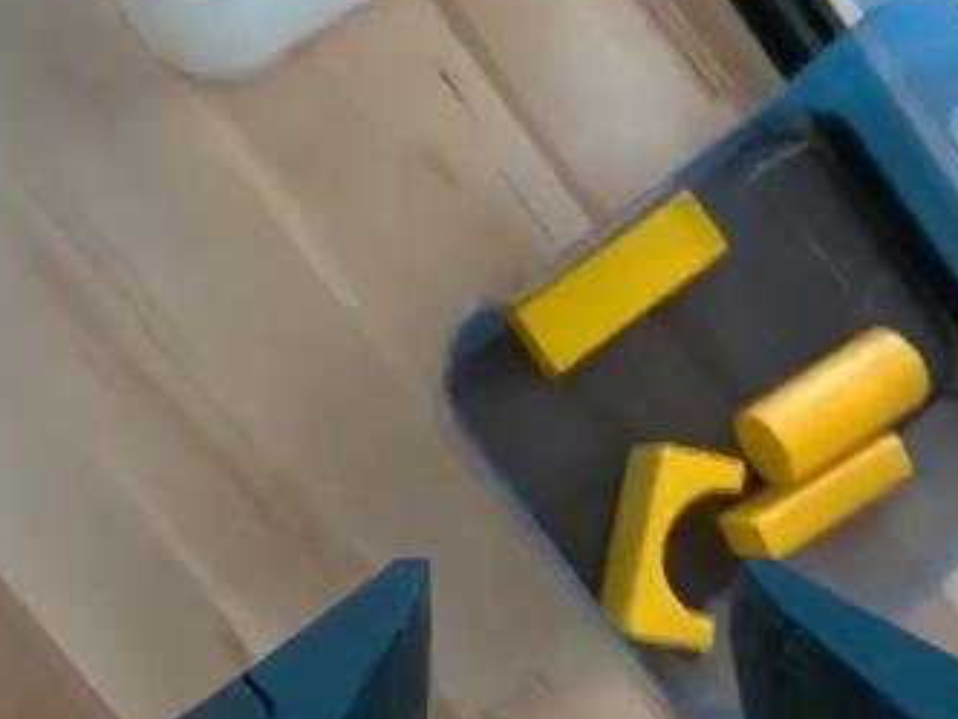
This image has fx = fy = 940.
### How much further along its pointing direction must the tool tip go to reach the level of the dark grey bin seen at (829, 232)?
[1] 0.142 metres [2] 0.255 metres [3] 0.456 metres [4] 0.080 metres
[2]

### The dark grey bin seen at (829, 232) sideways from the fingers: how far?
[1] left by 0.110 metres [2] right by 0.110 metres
[2]

